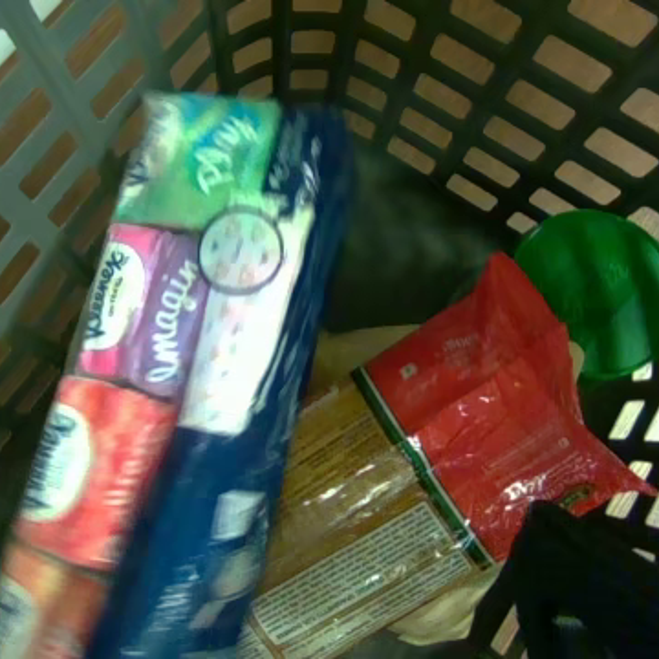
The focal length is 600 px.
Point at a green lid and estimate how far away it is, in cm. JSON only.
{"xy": [597, 266], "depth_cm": 22.5}
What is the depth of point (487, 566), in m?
0.20
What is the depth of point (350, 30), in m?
0.23
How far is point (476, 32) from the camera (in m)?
0.20
